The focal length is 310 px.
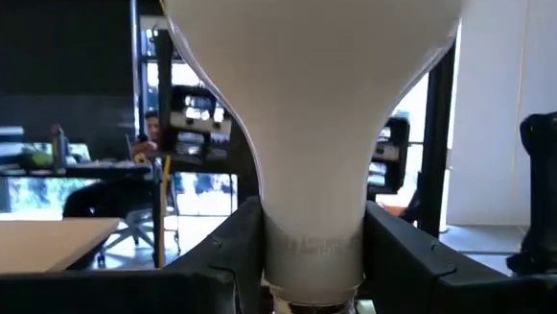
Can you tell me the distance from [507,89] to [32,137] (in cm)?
406.6

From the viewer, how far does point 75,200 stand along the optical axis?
224.8 cm

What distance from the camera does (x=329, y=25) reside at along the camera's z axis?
2.92 inches

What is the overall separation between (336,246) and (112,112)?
3.251 metres

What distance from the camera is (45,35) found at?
9.234ft

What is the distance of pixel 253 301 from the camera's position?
89 mm

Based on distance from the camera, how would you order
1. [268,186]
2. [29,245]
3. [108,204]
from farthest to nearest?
[108,204] > [29,245] > [268,186]

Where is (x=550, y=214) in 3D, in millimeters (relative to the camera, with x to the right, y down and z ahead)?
(543, 115, 608)

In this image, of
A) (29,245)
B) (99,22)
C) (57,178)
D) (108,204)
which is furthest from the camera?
(99,22)

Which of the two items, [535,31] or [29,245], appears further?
[535,31]

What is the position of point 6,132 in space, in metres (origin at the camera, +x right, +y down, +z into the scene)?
(-1.666, -0.152, 1.888)

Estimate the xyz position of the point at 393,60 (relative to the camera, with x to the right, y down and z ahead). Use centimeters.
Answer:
(3.0, -2.5, 8.0)

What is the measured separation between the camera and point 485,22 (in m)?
2.980

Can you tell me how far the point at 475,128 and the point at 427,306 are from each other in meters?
3.631

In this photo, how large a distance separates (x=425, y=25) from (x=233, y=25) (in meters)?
0.048

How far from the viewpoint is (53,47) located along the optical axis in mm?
2831

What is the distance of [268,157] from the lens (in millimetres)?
92

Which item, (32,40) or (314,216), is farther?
(32,40)

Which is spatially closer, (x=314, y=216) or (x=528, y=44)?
(x=314, y=216)

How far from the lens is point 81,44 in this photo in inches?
111.63

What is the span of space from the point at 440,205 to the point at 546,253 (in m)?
0.221

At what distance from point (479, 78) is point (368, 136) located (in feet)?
11.912

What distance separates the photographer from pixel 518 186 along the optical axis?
3.137 meters
